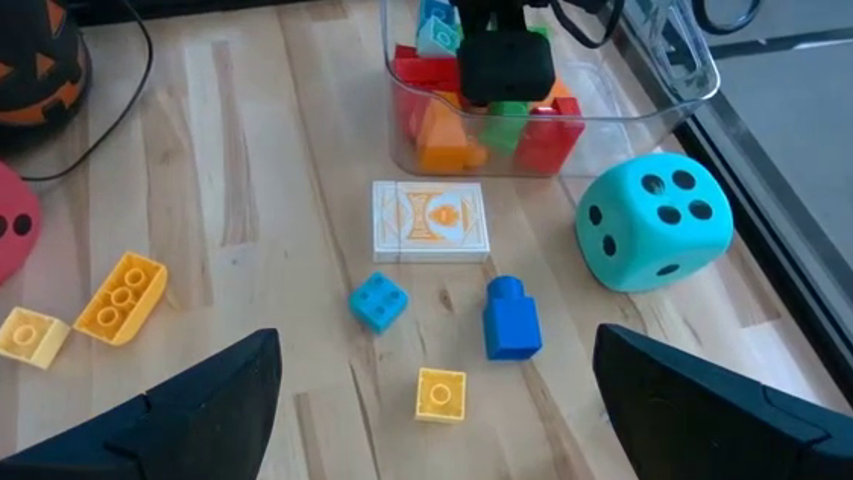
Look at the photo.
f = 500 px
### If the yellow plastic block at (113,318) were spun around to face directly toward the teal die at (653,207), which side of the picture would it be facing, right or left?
Right.

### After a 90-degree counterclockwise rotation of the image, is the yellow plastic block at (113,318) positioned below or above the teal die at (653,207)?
Below.

